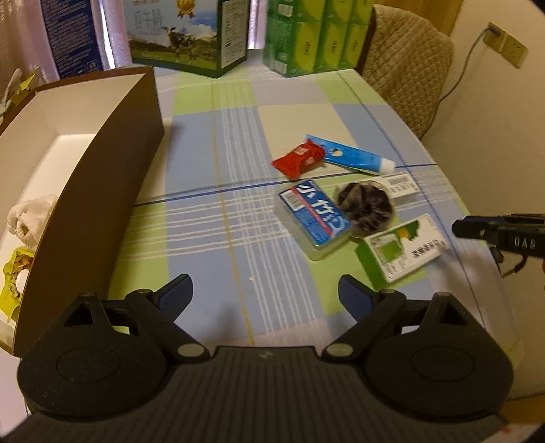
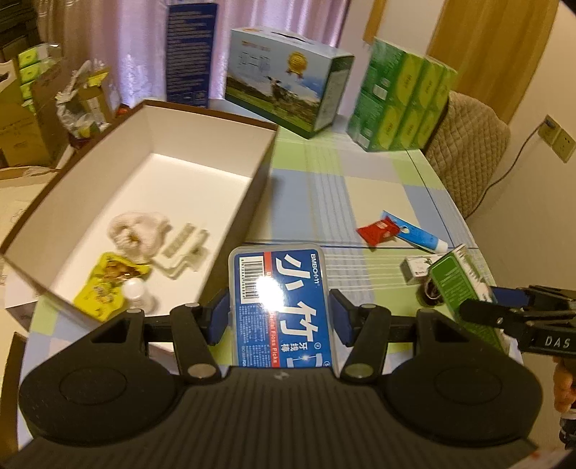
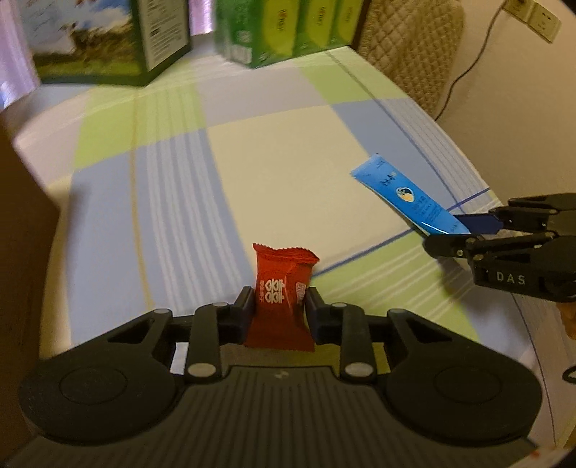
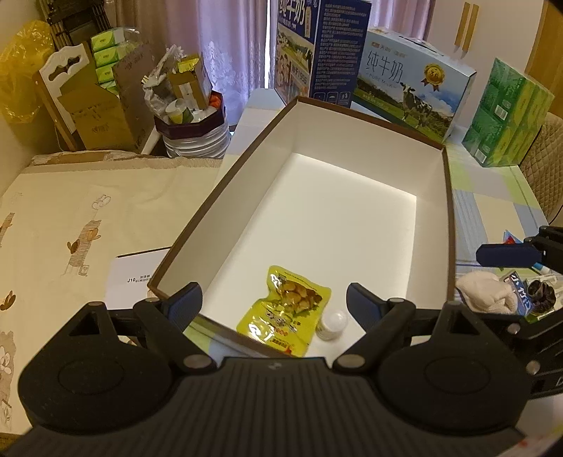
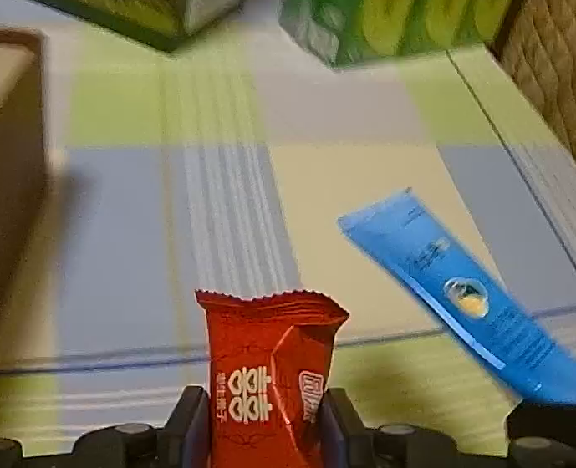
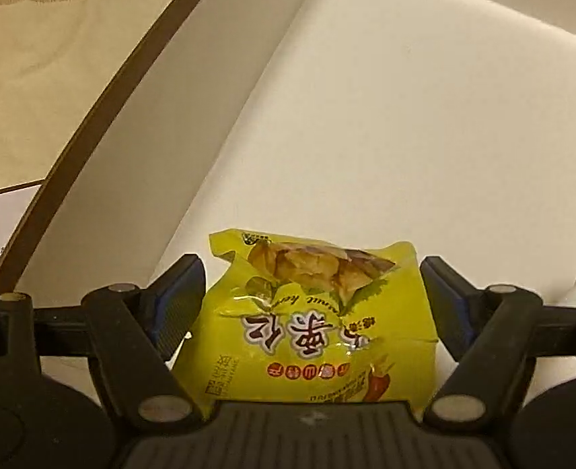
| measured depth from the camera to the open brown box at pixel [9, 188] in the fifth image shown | 0.295 m |
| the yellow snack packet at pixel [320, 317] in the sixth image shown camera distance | 0.142 m |
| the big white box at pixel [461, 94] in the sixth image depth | 0.295 m |
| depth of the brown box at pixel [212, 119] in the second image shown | 0.394 m |
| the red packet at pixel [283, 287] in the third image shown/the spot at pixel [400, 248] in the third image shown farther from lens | the spot at pixel [400, 248] in the third image shown |
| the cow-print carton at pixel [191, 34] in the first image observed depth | 0.389 m |
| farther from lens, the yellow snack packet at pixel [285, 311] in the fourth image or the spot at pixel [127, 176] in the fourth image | the spot at pixel [127, 176] in the fourth image |
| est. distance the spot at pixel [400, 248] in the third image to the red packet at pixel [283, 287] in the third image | 0.116 m |
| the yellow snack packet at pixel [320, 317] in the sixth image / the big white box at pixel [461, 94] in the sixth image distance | 0.213 m |
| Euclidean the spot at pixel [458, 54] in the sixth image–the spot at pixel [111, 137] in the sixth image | 0.242 m |
